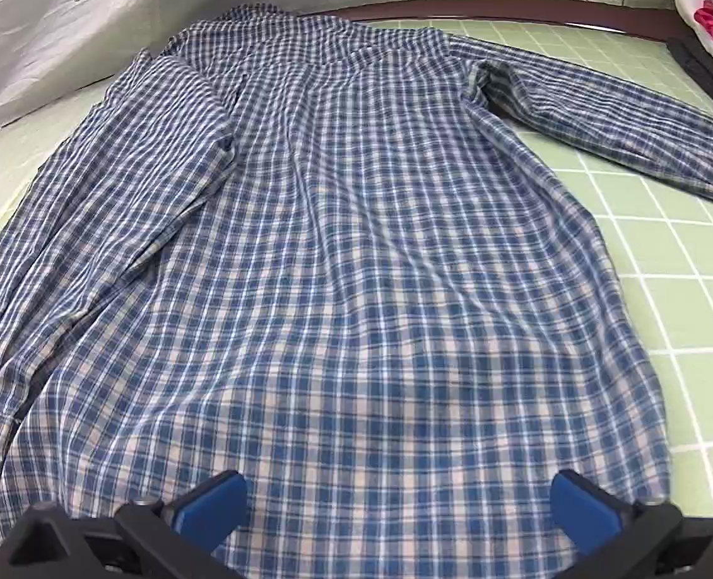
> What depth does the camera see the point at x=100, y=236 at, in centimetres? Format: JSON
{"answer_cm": 25.2}
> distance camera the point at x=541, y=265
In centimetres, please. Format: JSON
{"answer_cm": 21.2}
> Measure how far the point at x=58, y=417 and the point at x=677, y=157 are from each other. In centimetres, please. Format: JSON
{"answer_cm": 37.0}
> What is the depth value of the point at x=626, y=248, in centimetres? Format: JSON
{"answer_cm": 21.8}
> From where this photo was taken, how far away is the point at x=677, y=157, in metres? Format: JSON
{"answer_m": 0.248}
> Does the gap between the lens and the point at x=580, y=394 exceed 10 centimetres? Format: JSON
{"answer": true}
